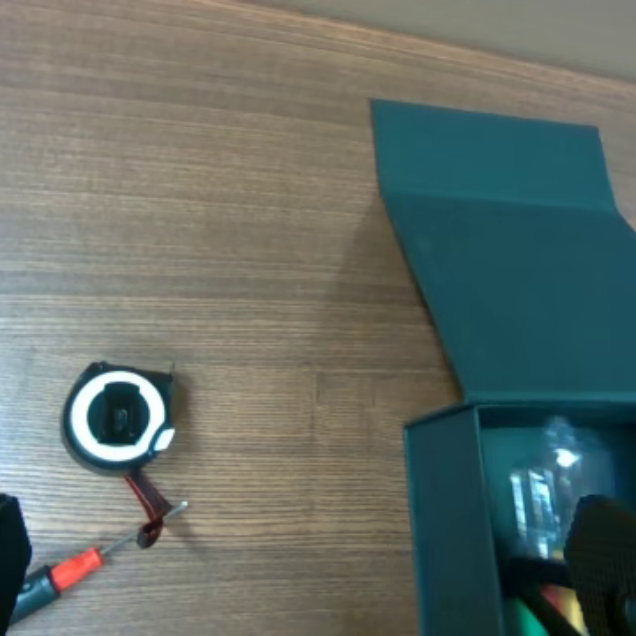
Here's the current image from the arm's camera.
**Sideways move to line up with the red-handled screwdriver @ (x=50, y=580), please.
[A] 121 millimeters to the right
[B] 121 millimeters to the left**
[B] 121 millimeters to the left

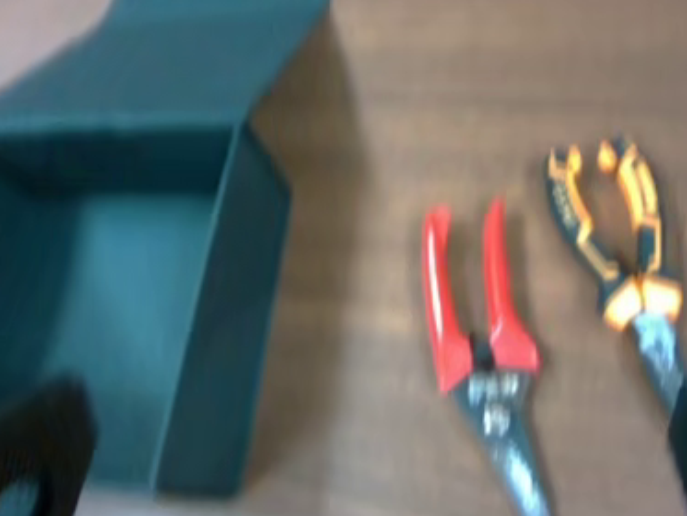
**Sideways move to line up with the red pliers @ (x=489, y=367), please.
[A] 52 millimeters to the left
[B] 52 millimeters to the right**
[B] 52 millimeters to the right

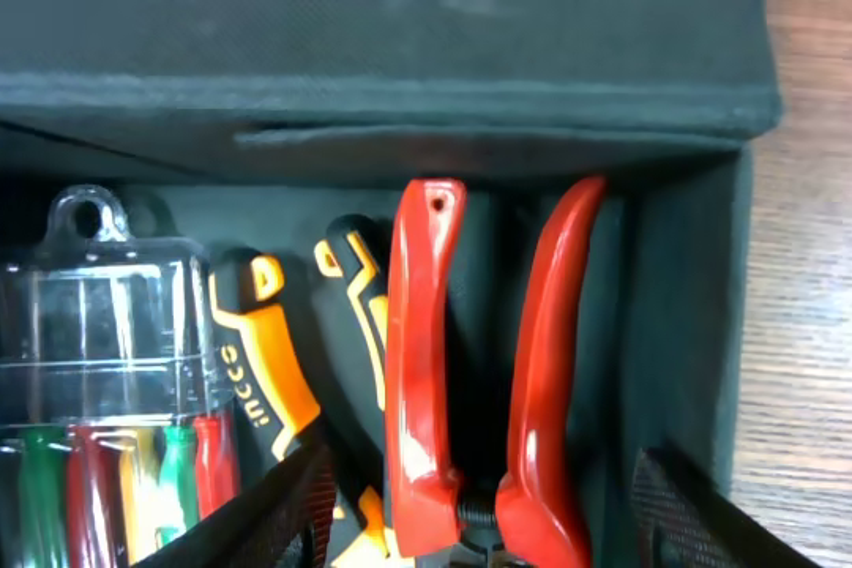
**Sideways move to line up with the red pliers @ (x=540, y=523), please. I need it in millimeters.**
12 millimeters to the right

